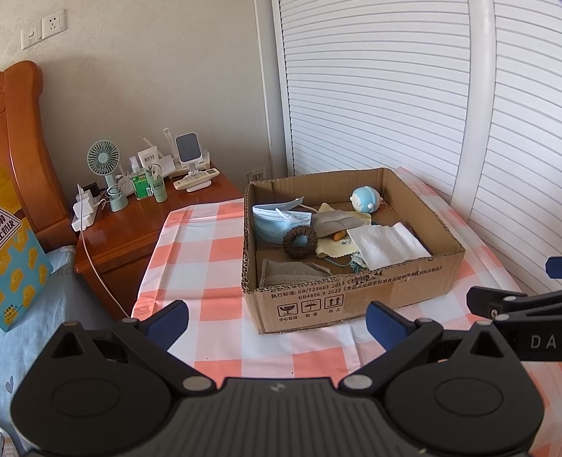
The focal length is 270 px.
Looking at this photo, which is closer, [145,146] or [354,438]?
[354,438]

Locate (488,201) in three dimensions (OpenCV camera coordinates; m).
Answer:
(0.391, -0.055, 0.403)

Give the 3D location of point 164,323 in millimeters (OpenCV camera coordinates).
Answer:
(-52, 42, 109)

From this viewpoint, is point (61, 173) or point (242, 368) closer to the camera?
point (242, 368)

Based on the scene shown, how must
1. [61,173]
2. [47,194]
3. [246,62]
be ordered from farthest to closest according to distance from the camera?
1. [246,62]
2. [61,173]
3. [47,194]

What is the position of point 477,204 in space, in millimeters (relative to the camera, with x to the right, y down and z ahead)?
(381, -49, 428)

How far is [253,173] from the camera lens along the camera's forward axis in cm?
114.8

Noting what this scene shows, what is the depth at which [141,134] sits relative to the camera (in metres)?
0.829

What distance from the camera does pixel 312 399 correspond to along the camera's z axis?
2.07 inches

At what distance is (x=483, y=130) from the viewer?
36.0cm

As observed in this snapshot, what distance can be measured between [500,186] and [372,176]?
0.821ft

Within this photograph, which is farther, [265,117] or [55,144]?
[265,117]

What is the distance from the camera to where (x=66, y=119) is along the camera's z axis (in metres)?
0.645

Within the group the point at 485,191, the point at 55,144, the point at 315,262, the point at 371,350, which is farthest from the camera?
the point at 55,144

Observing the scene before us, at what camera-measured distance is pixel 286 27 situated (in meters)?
0.777

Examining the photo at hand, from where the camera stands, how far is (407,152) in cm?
59.1

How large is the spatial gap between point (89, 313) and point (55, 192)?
36.4cm

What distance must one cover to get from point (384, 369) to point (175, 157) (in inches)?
36.46

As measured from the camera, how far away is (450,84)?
40.9cm

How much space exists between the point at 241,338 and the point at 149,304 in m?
0.148

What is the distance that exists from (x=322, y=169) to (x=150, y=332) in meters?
0.917

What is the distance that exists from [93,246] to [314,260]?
565 mm

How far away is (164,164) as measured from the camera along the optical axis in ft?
2.712
